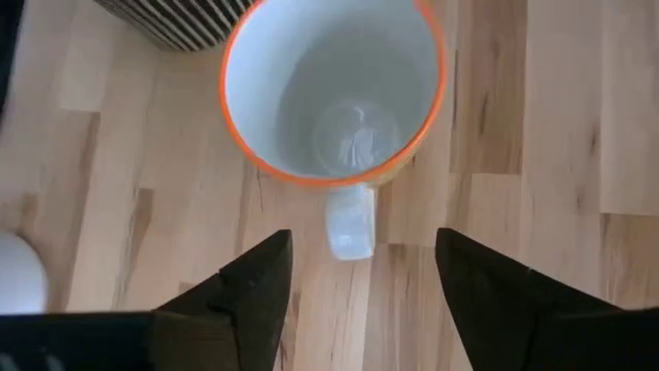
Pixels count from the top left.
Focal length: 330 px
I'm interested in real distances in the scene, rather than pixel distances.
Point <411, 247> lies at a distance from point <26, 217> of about 29.7 centimeters.
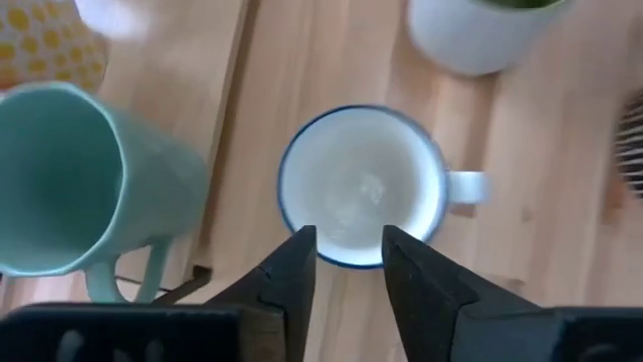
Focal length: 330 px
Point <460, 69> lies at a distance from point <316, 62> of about 11.7 centimeters.
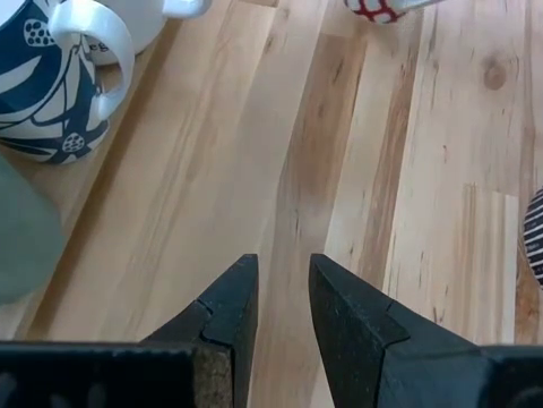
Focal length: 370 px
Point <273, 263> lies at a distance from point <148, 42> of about 18.2 centimeters.
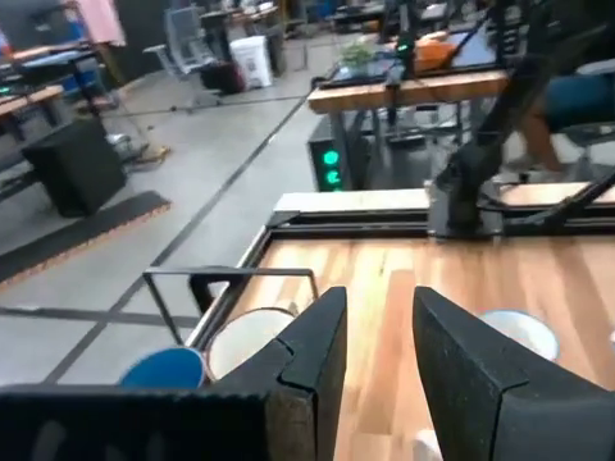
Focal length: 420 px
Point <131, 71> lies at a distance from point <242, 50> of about 151.2 centimeters.
